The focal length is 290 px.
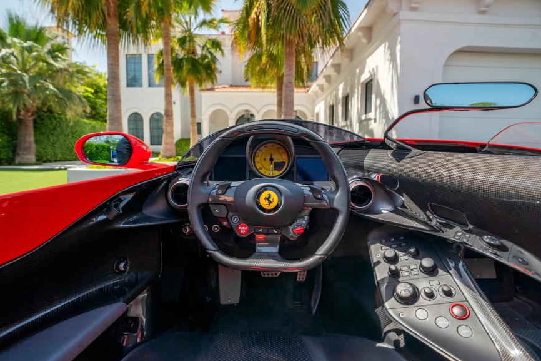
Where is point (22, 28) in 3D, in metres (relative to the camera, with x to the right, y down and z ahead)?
(-11.34, -6.97, 13.53)

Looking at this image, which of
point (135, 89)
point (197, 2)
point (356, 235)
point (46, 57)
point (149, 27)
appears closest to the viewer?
point (356, 235)

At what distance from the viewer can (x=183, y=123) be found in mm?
21631

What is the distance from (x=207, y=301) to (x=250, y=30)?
708 centimetres

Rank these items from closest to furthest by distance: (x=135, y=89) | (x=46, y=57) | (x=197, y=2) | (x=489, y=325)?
1. (x=489, y=325)
2. (x=197, y=2)
3. (x=46, y=57)
4. (x=135, y=89)

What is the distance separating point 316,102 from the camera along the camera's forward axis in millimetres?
17429

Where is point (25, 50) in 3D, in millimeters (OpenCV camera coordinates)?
(-10893, -5800, 13150)

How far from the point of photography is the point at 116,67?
25.5 feet

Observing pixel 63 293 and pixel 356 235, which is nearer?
pixel 63 293

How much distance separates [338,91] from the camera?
1191 cm

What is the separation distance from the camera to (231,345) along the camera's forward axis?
5.41 ft

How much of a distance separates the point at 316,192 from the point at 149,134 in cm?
2172

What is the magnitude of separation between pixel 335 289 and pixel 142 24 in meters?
8.37

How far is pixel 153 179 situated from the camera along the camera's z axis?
166 cm

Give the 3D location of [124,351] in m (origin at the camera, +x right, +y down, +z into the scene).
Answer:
(-0.74, 0.87, 1.48)

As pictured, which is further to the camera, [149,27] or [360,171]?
[149,27]

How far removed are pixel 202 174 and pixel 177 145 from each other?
57.8 feet

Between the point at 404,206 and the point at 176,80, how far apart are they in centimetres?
1414

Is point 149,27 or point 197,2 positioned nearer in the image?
point 149,27

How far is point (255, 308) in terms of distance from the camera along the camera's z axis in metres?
2.09

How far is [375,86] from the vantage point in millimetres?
7495

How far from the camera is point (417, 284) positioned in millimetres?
1347

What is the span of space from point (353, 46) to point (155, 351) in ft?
32.8
